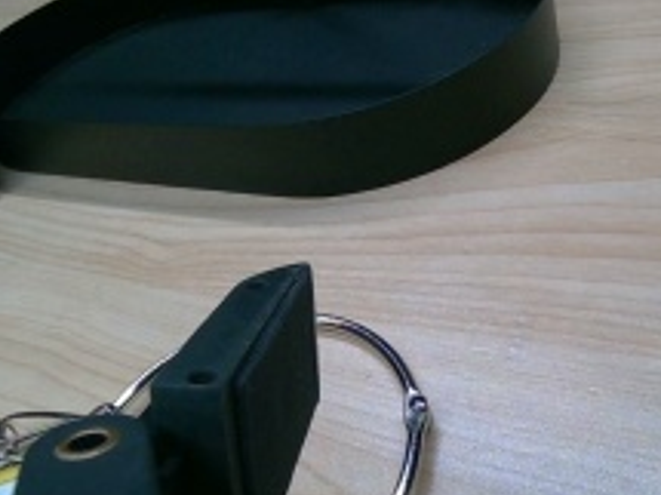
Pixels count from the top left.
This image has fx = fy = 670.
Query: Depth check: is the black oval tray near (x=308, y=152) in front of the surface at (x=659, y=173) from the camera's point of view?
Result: No
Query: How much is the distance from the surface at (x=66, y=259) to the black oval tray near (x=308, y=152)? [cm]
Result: Approximately 10.0 centimetres
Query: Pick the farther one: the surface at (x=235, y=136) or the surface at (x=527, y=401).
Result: The surface at (x=235, y=136)
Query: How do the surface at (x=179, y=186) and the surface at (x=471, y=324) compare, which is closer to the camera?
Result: The surface at (x=471, y=324)
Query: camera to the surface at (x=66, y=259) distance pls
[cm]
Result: Approximately 25.8 centimetres
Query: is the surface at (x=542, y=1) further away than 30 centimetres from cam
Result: No
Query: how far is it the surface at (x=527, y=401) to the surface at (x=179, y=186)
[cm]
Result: Approximately 17.0 centimetres
